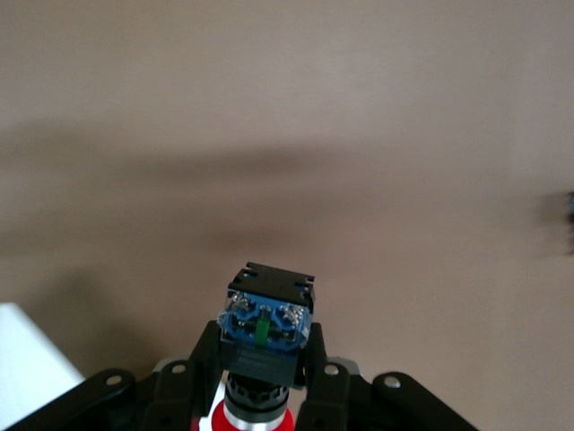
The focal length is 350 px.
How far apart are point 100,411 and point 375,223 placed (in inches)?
13.92

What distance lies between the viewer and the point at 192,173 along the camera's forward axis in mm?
398

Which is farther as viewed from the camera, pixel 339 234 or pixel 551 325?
pixel 551 325

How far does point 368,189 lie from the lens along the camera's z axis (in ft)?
1.314

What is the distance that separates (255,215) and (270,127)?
103 millimetres

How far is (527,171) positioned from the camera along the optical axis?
15.45 inches

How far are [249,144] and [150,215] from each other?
0.147 metres

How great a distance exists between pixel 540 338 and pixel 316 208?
13.71 inches

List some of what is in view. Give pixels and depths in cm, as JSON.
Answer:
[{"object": "button", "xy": [266, 319], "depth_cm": 13.5}]

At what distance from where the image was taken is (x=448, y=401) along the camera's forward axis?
0.484 metres

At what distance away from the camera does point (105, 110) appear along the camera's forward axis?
0.379 meters

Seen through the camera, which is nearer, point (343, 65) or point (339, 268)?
point (343, 65)

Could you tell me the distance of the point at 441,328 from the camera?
0.451m

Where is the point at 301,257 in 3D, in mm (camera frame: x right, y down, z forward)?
(15, 49, 425)

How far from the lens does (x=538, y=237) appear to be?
16.30 inches

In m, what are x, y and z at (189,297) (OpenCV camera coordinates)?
(-0.127, 0.103, 0.442)

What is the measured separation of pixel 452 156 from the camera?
1.275ft
